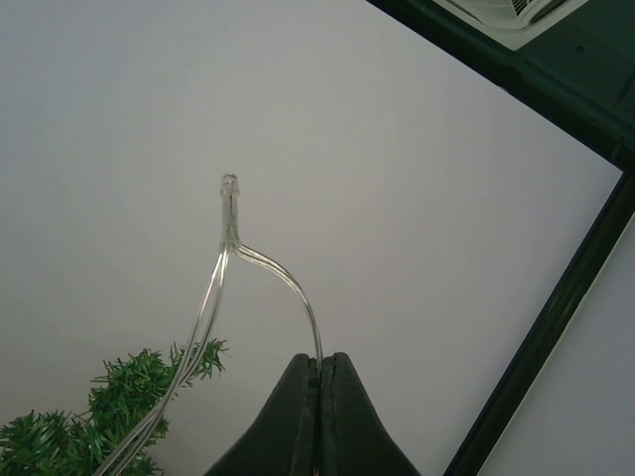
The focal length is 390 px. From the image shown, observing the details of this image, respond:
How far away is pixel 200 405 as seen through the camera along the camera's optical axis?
0.596m

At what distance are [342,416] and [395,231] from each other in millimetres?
554

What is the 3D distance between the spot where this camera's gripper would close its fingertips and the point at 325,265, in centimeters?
50.2

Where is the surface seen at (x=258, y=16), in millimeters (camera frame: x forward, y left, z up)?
(564, 86, 322)

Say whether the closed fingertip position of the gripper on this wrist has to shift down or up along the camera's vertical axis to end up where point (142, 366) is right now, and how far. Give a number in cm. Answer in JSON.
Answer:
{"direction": "down", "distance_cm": 7.4}

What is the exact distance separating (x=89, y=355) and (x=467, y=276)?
1.951 feet

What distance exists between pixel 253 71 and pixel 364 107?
0.566 ft

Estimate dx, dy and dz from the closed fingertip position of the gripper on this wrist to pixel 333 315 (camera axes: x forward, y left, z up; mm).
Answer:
(508, -25, -91)

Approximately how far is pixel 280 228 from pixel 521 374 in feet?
1.468

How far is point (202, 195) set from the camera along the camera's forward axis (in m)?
0.575

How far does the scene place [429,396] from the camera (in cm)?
62.6

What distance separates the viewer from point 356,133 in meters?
0.587

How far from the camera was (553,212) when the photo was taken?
24.53 inches

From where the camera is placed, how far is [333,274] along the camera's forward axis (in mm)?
599

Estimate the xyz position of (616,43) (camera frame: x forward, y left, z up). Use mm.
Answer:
(2465, -1920, 1237)

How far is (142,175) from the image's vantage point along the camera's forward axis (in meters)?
0.566

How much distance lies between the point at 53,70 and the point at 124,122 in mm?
120

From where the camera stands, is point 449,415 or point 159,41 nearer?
point 159,41

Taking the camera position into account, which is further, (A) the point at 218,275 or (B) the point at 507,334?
(B) the point at 507,334

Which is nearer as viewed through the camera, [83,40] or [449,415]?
[83,40]

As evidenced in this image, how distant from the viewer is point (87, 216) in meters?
0.564

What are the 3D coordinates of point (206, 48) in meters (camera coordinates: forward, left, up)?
(0.561, 0.160, 0.274)

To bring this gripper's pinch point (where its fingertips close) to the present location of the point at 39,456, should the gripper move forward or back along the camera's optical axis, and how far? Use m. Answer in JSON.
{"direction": "forward", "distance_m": 0.240}

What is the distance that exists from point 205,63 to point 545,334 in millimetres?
669

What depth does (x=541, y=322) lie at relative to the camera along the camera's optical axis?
62.5 centimetres
